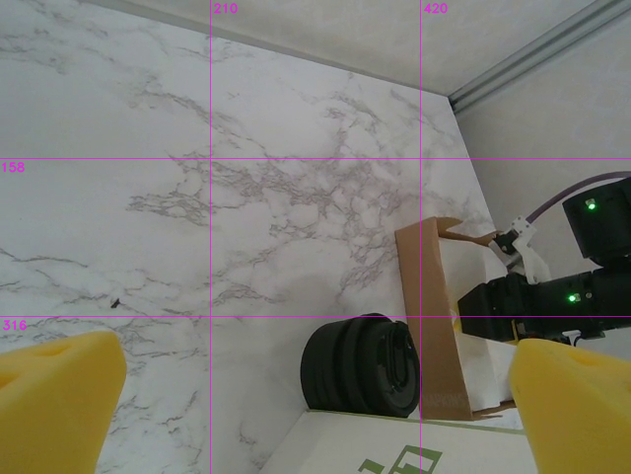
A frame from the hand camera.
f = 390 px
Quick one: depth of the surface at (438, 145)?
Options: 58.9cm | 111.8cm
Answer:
58.9cm
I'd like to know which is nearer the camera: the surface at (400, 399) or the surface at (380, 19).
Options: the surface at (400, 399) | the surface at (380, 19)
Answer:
the surface at (400, 399)
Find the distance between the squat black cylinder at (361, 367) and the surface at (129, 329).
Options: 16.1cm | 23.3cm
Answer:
16.1cm
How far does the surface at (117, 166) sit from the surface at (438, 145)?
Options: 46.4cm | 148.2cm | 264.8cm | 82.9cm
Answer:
46.4cm
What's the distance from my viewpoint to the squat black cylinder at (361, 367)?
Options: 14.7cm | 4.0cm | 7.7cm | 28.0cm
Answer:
28.0cm
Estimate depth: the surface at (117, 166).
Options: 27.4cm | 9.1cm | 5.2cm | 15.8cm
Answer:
27.4cm
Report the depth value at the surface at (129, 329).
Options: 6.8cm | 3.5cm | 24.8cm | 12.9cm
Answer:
24.8cm
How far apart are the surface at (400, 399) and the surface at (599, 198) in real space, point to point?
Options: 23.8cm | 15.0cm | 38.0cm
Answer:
23.8cm
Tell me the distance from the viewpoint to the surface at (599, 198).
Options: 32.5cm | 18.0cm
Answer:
32.5cm
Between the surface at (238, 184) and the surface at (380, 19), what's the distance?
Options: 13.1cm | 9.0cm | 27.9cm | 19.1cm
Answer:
27.9cm
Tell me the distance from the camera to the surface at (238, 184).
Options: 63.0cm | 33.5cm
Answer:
33.5cm
